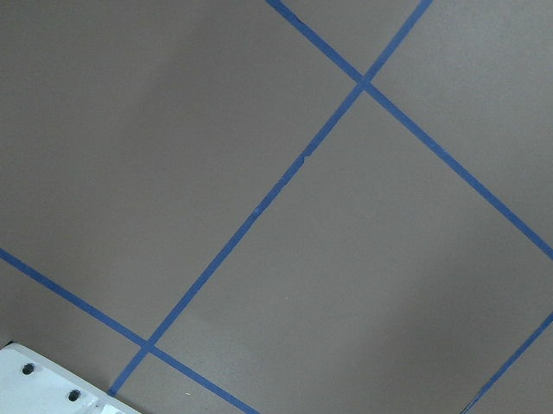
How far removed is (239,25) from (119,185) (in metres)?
0.212

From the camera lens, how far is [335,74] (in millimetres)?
435

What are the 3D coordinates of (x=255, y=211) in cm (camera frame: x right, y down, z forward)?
(-2.5, 0.3, 45.7)

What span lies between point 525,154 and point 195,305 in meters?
0.429

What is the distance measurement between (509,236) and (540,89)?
0.177 m

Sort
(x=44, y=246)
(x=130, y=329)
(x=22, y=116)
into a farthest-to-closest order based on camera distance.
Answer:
(x=130, y=329) > (x=44, y=246) > (x=22, y=116)

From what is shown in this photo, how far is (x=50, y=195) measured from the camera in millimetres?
431

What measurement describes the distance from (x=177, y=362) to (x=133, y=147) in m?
0.261

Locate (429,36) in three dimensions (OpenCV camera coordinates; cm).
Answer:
(16.6, -18.8, 43.7)

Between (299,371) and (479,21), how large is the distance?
45.8 centimetres

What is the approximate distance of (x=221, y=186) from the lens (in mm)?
448

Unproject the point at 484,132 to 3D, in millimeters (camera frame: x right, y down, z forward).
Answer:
(240, -89, 465)

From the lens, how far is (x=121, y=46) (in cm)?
40.8

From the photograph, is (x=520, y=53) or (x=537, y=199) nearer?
(x=520, y=53)

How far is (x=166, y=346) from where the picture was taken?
48.0 cm

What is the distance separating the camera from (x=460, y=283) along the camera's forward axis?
1.643 ft

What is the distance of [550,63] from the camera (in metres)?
0.456

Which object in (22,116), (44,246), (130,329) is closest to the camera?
(22,116)

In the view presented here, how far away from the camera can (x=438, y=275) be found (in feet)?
1.626

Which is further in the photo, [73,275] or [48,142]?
[73,275]

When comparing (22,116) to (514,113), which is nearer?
(22,116)

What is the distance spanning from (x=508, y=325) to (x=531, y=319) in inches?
1.28

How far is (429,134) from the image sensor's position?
459 millimetres
